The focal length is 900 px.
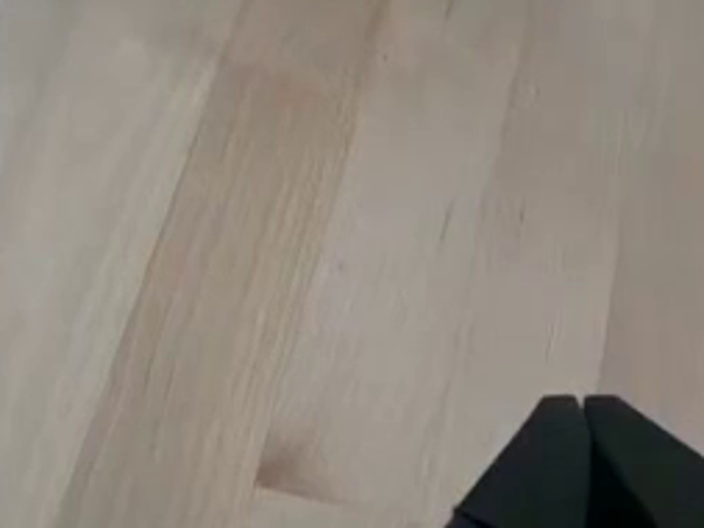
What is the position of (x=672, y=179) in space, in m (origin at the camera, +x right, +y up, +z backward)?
(0.112, 0.030, -0.308)

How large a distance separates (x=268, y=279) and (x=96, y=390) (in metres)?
0.06

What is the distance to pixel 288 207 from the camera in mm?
288

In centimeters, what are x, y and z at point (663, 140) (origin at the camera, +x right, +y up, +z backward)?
(11.1, 4.4, -31.4)

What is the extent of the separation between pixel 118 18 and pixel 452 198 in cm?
12.0

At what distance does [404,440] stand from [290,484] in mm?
34

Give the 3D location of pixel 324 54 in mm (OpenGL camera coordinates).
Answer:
(-8, 70, -310)

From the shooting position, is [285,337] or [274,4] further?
[274,4]

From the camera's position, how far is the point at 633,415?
0.313ft

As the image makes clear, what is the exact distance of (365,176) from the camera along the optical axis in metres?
0.29

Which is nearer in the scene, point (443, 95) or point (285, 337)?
point (285, 337)

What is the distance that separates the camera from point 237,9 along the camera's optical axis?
31.3 cm

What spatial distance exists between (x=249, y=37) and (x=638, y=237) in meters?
0.14

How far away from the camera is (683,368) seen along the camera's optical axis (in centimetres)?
28.2

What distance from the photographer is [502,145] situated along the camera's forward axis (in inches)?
12.00

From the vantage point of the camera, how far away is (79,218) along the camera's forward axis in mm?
279

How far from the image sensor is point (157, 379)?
26.4 centimetres

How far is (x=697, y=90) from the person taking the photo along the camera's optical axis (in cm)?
32.4

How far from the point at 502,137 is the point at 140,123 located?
115mm

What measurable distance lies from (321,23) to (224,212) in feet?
0.25
